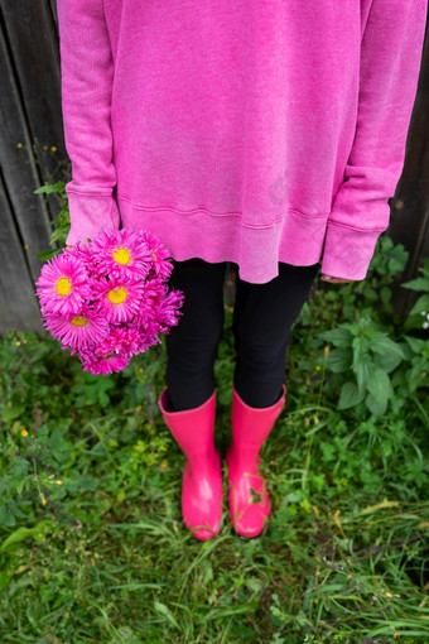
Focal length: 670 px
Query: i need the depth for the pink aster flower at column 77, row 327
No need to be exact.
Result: It's roughly 1008 mm from the lens.
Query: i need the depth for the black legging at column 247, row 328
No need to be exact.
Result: It's roughly 1287 mm from the lens.
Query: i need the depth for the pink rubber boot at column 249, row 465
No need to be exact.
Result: It's roughly 1597 mm from the lens.
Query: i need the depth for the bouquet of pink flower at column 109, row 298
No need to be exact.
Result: It's roughly 984 mm from the lens.
